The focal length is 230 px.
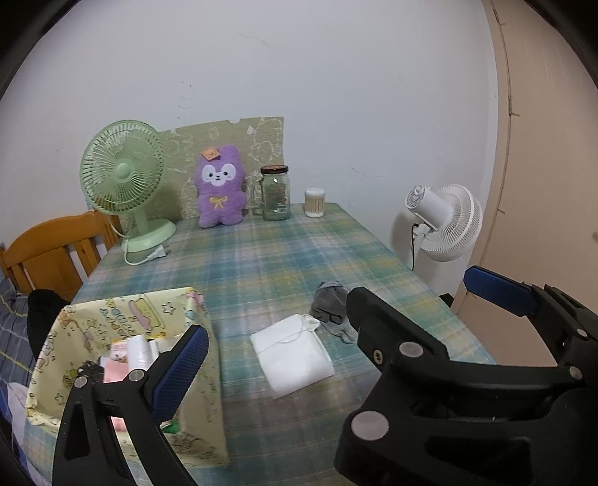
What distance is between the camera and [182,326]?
0.703 ft

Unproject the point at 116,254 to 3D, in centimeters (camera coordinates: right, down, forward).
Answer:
(-48.9, -1.9, 46.4)

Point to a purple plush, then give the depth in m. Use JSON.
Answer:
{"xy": [221, 187], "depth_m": 0.539}

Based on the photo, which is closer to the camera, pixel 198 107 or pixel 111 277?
pixel 111 277

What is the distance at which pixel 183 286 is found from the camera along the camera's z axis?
0.364 metres

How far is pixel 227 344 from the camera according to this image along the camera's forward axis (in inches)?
10.56

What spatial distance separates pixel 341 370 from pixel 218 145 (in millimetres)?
623

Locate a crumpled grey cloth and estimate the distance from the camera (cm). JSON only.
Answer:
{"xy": [329, 304], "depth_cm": 28.8}

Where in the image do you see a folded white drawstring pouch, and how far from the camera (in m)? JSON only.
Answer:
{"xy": [295, 355], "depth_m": 0.227}

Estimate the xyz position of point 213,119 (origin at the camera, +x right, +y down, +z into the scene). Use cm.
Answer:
(-24.3, -39.5, 52.0)

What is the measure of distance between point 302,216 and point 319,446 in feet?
1.829

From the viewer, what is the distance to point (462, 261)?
3.640 ft

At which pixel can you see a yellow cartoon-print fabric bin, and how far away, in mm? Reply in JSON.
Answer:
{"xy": [112, 322], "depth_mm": 188}

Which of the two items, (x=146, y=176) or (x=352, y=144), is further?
(x=352, y=144)

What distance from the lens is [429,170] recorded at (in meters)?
0.768

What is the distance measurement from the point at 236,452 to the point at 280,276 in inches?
11.21

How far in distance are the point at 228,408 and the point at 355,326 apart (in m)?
0.185

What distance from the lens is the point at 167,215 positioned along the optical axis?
24.43 inches

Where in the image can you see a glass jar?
(276, 194)

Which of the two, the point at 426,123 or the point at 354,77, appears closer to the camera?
the point at 354,77

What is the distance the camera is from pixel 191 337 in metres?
0.093

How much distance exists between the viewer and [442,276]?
1144 millimetres

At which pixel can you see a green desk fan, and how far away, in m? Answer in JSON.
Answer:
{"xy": [123, 179], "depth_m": 0.351}
